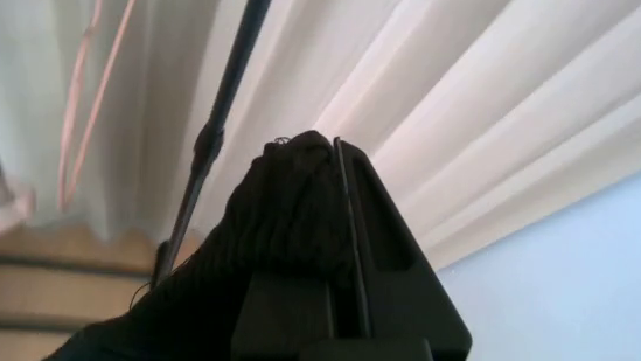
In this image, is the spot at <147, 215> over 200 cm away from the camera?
No.
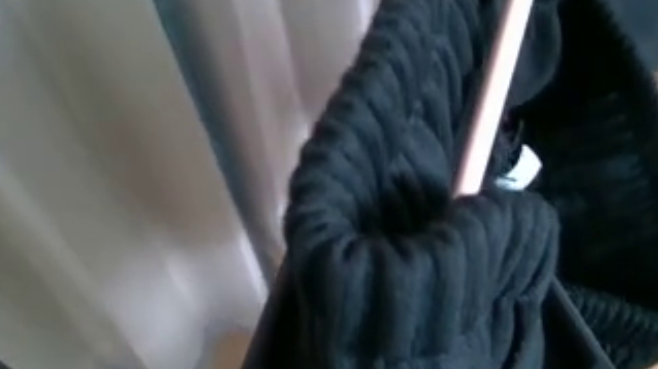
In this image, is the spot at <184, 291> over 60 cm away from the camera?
Yes.
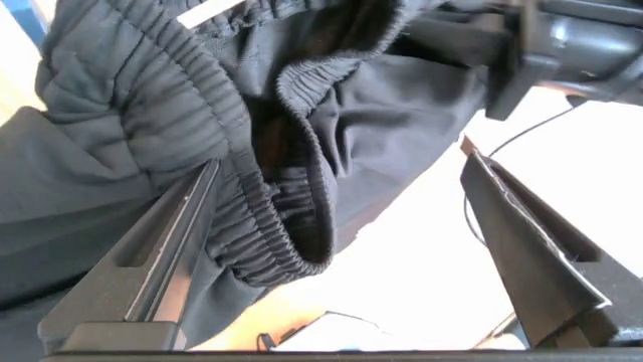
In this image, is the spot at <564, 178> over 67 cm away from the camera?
Yes.
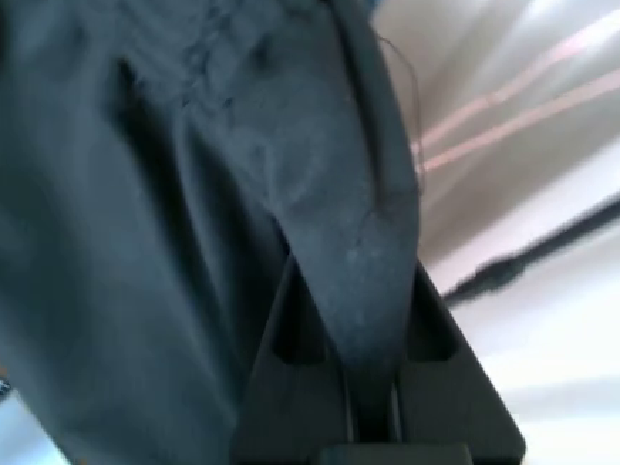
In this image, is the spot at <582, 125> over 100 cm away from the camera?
No.
